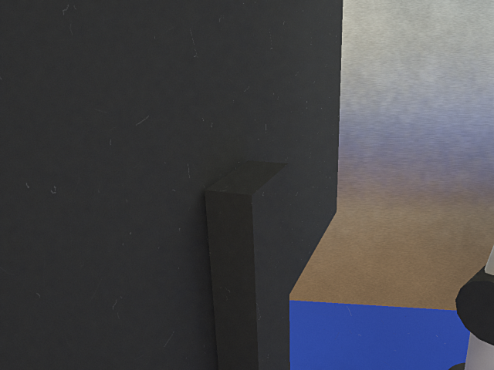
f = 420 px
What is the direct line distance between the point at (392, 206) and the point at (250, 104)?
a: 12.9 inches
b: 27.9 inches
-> b
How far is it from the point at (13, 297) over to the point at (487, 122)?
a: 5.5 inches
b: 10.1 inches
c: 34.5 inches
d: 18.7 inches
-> c
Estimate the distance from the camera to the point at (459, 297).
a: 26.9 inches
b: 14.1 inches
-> b
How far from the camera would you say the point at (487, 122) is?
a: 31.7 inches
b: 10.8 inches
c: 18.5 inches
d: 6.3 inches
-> a
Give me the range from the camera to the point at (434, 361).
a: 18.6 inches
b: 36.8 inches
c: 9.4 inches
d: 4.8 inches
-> a
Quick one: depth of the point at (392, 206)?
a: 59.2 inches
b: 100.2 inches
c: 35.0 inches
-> c
